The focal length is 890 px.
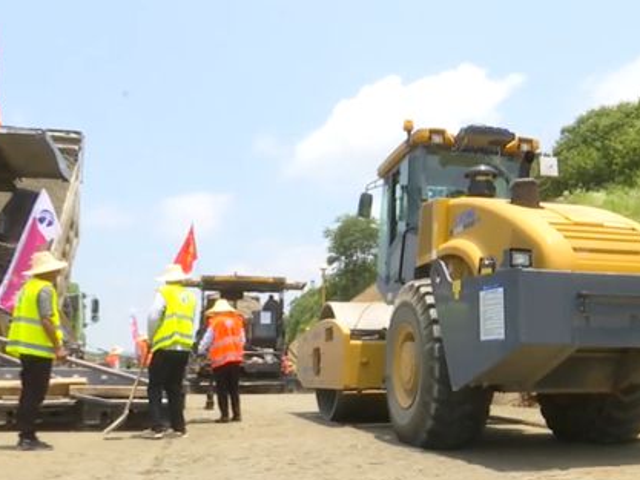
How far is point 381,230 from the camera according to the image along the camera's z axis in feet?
31.3

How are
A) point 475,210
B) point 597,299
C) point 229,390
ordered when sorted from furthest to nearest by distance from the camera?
1. point 229,390
2. point 475,210
3. point 597,299

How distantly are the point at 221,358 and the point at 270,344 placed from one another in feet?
37.4

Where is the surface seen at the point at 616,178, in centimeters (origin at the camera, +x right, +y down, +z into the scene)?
(1175, -245, 3474)

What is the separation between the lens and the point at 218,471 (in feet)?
19.1

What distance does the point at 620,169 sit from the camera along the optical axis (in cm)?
3544

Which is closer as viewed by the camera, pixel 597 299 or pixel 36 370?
pixel 597 299

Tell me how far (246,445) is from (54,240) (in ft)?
15.9

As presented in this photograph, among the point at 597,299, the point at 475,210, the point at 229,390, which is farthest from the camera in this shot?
the point at 229,390

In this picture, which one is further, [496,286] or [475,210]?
[475,210]

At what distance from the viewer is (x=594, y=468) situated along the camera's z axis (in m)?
5.65

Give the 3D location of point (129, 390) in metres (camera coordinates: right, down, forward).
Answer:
(-1.91, 1.52, 9.16)

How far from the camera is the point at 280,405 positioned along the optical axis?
44.7ft

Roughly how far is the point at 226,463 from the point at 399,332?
5.99ft

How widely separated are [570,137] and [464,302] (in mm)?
38183

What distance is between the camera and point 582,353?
19.7 feet

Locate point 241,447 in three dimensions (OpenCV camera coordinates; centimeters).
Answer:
(-63, 168, 728)

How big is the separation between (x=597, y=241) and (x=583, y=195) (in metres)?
18.0

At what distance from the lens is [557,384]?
244 inches

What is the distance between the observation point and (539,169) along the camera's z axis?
798 cm

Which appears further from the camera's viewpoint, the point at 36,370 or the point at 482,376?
the point at 36,370

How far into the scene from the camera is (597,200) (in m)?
21.9

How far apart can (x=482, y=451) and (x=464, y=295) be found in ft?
4.40
